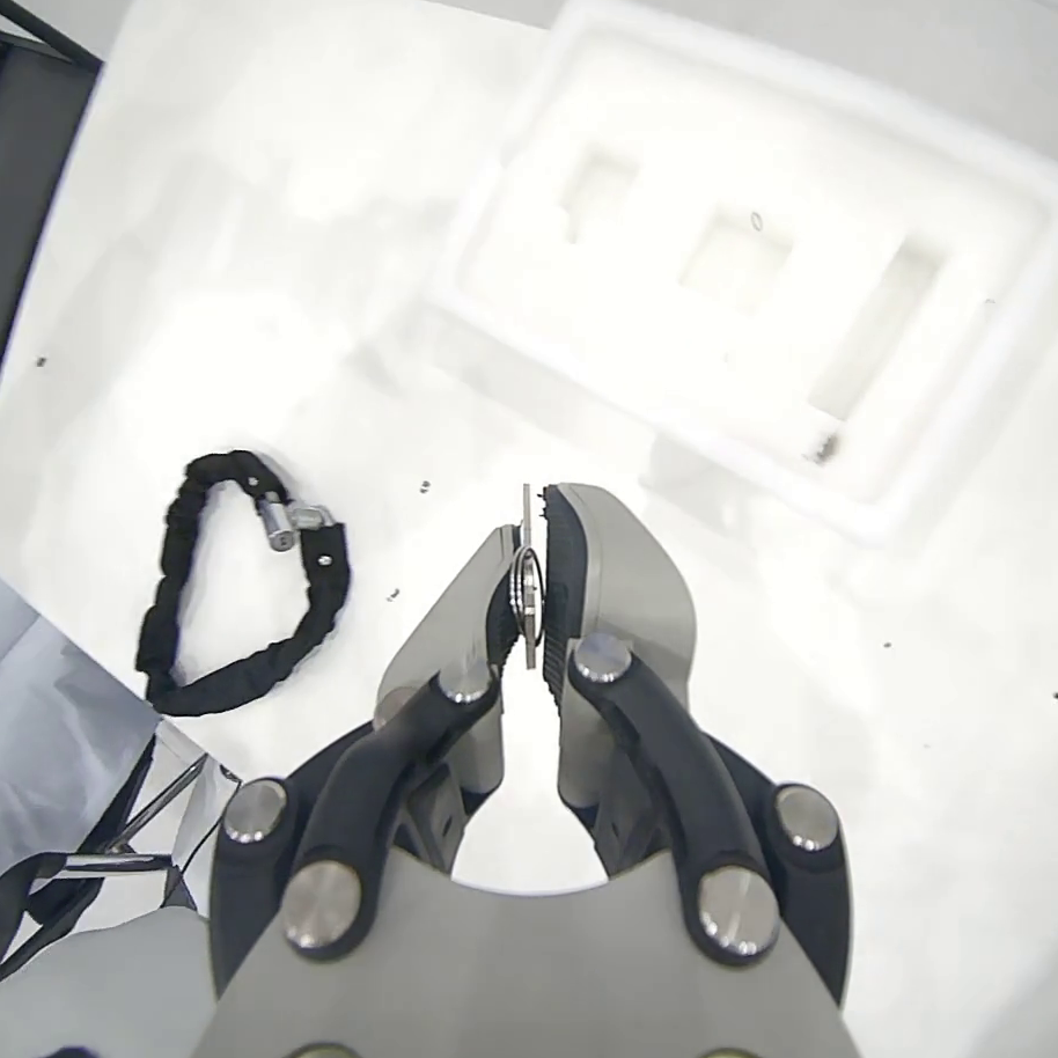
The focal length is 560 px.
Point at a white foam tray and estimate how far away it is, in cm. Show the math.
Position in the image: (798, 269)
Opposite edges: (509, 115), (997, 373)
Span in the image = sqrt((997 - 509)^2 + (373 - 115)^2) = 552 px
True span ≈ 30.0 cm
Distance from the camera = focal length * true span / span in the image = 560 * 30.0 / 552 = 30.4 cm
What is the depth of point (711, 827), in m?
0.064
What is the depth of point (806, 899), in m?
0.063
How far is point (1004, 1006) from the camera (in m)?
0.288
